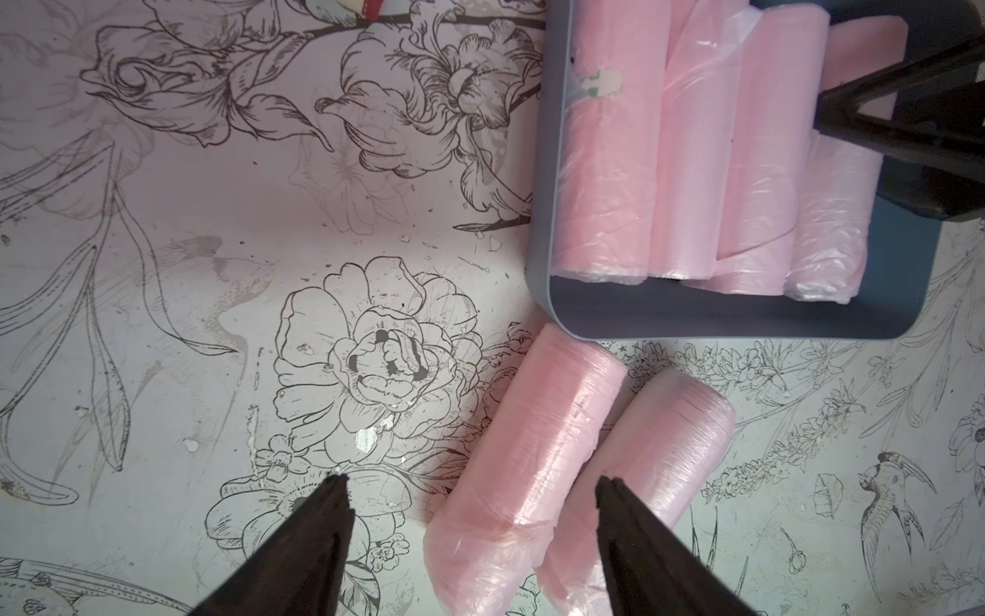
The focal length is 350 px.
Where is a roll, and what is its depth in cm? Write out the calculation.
Pixel: (490, 531)
Edges: (474, 451), (563, 502)
Apparent size = √((563 − 474)² + (502 − 451)²) = 103 px
True size ≈ 4.9 cm
Distance = focal length × true size ÷ apparent size = 350 × 4.9 ÷ 103 = 16.7 cm
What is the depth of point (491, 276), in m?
0.190
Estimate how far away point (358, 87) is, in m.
0.161
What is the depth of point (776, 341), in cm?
25.1
